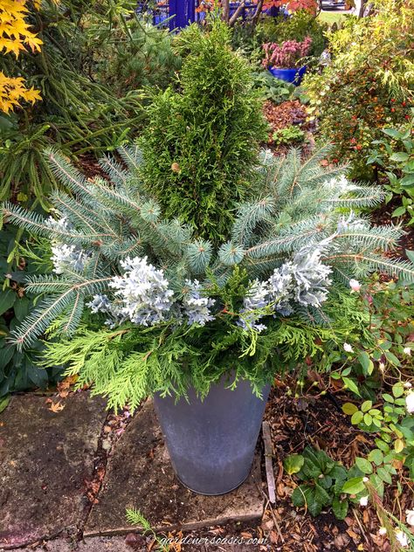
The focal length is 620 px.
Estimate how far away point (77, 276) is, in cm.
152.1
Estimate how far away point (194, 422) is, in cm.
169.4
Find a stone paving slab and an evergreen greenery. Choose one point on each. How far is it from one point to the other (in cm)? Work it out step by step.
Stone paving slab: pixel (162, 488), depth ≈ 194.8 cm
Evergreen greenery: pixel (203, 134), depth ≈ 149.0 cm
Gap in the image plane ≈ 102.3 cm
Depth gap = 194.8 - 149.0 = 45.8 cm
Straight-line distance = √(gap in the image plane² + depth gap²) = √(102.3² + 45.8²) = 112.1 cm
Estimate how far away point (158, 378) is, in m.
1.435
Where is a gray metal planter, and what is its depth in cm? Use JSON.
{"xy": [212, 436], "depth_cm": 173.3}
